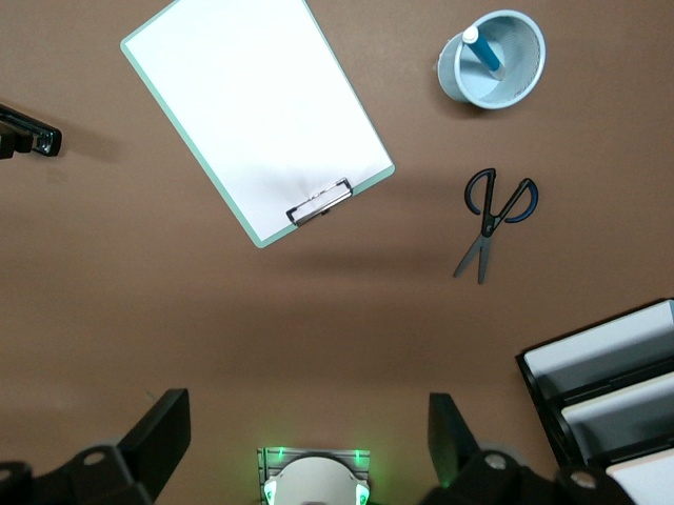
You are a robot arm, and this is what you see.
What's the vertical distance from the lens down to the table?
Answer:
The camera is at 54.7 cm.
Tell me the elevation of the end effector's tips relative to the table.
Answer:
The drop is 41.3 cm.
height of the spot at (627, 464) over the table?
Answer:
Its height is 22.1 cm.
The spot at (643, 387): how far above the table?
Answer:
It's 12.9 cm up.
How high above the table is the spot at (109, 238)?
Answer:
Its height is 0.0 cm.
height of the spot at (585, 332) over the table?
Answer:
It's 2.1 cm up.
